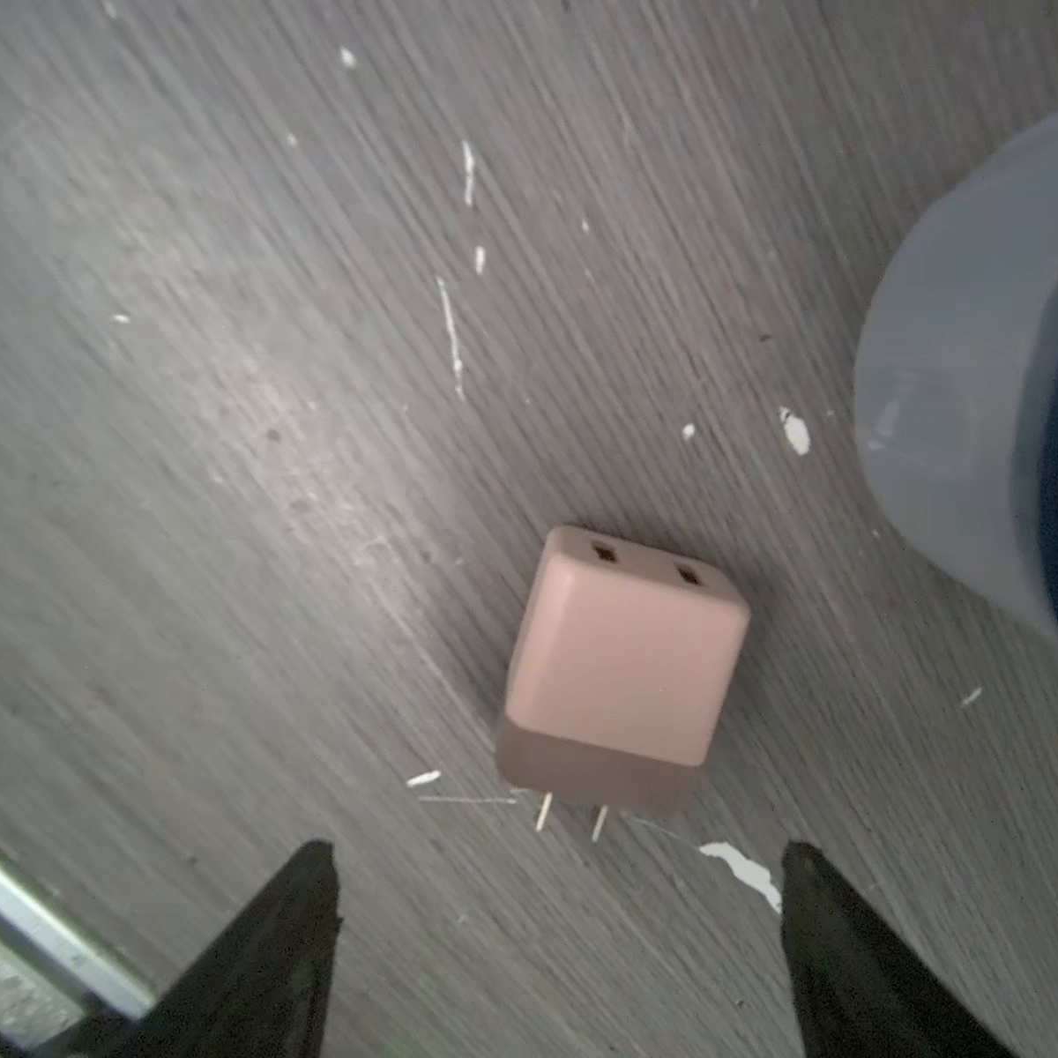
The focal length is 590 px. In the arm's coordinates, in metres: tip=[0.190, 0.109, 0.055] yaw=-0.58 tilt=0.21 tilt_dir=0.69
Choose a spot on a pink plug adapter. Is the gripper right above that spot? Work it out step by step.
Pink plug adapter: pixel (628, 663)
Where the gripper would land: (583, 783)
Offset right in the picture ≈ 0.009 m
Offset up in the picture ≈ 0.024 m
Picture right, in the arm's axes = (cos(yaw), sin(yaw)) = (cos(-0.58), sin(-0.58)) = (0.836, -0.548)
Picture up, in the arm's axes = (-sin(yaw), cos(yaw)) = (0.548, 0.836)
Move = offset right × picture right + offset up × picture up = 0.009 × (0.836, -0.548) + 0.024 × (0.548, 0.836) = (0.021, 0.015) m
New position = tip + move = (0.190, 0.109) + (0.021, 0.015) = (0.211, 0.124) m
Length of the move = √(0.021² + 0.015²) = 0.026 m
Lined up (within 0.02 m)? 0.026 ≥ 0.02, so no
